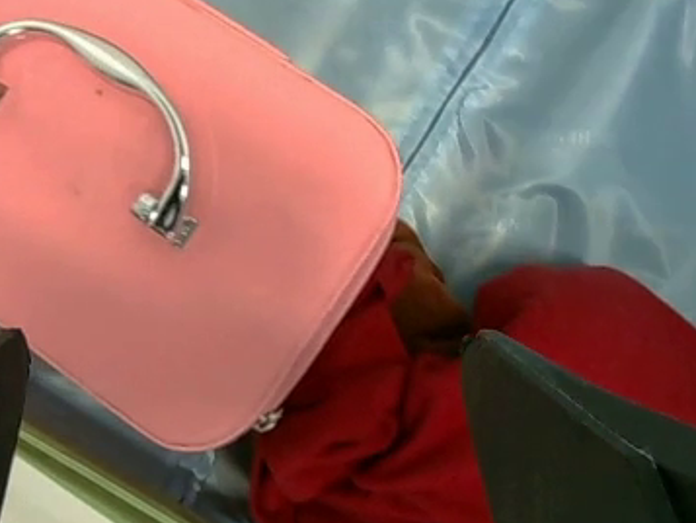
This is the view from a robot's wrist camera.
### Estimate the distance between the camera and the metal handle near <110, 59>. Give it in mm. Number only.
227

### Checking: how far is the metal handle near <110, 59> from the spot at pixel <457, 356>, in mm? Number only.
161

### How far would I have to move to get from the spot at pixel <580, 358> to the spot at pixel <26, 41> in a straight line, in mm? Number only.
225

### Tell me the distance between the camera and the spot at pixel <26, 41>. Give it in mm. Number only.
237

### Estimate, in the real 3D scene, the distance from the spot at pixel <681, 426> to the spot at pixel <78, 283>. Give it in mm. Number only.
186

